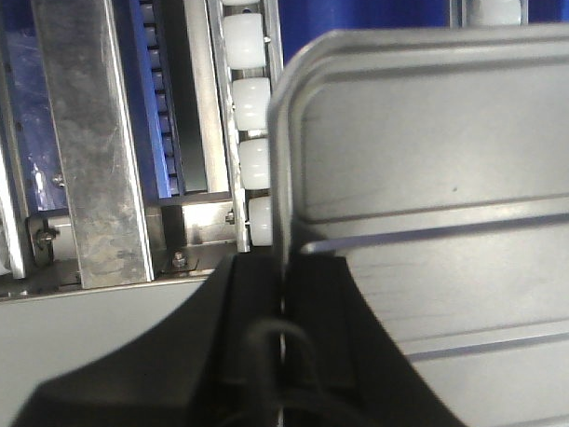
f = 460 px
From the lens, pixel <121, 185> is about 25 cm away.
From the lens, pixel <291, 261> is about 11 cm away.
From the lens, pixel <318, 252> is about 12 cm away.
